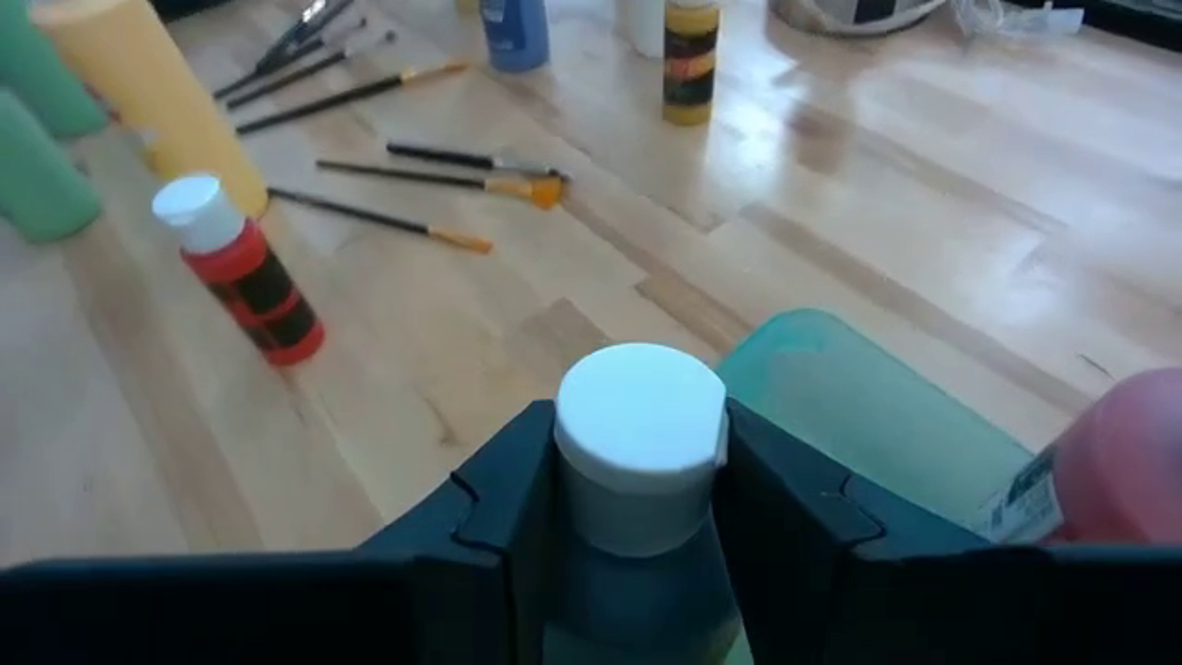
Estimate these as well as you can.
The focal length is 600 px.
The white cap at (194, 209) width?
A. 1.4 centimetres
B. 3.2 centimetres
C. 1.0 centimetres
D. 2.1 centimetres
B

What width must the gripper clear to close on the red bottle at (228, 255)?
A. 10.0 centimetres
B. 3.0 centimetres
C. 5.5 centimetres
B

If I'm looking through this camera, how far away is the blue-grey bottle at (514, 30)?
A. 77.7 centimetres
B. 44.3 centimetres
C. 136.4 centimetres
B

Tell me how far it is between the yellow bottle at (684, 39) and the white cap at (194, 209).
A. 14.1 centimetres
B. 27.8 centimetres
B

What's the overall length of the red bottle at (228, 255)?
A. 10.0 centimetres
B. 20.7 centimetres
A

